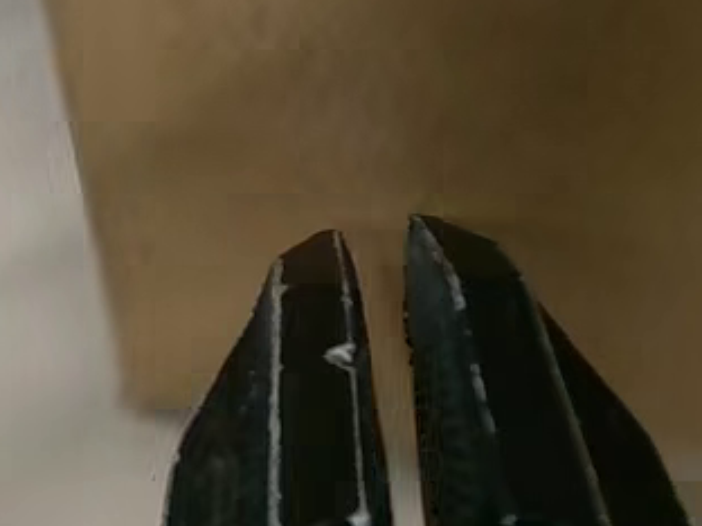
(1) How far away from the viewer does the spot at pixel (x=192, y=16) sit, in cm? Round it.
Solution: 9
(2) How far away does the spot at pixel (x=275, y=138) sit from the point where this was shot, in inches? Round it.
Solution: 4
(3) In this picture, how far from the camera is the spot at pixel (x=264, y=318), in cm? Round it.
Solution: 8
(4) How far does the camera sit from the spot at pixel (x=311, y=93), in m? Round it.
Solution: 0.10
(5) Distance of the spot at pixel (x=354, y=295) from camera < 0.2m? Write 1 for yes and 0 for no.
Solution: 1
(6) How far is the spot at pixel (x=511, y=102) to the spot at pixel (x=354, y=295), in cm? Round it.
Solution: 3
